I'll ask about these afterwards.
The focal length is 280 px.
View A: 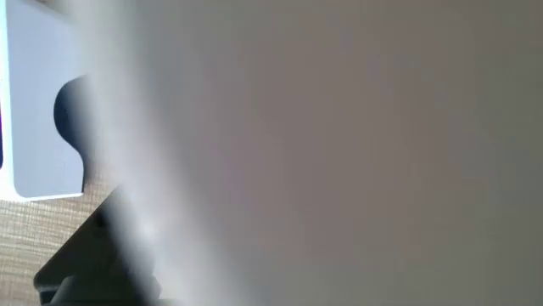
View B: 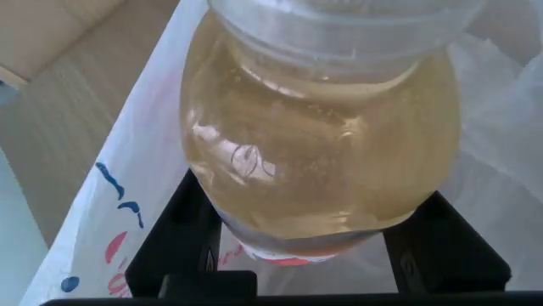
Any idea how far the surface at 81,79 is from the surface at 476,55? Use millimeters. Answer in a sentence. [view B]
The distance separating the surface at 81,79 and the surface at 476,55 is roughly 434 millimeters.
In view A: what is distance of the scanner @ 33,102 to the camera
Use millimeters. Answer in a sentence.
The distance between the camera and the scanner @ 33,102 comes out to 144 millimeters.
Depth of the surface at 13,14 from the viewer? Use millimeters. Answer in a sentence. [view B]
The surface at 13,14 lies at roughly 342 millimeters from the camera.
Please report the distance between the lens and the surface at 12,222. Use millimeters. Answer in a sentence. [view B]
The surface at 12,222 sits 274 millimeters from the camera.
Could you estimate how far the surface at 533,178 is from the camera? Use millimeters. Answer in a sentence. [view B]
The distance between the lens and the surface at 533,178 is 209 millimeters.
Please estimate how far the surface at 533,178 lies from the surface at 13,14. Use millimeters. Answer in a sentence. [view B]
The distance from the surface at 533,178 to the surface at 13,14 is 567 millimeters.
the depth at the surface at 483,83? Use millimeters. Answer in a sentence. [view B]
In camera coordinates, the surface at 483,83 has a depth of 246 millimeters.
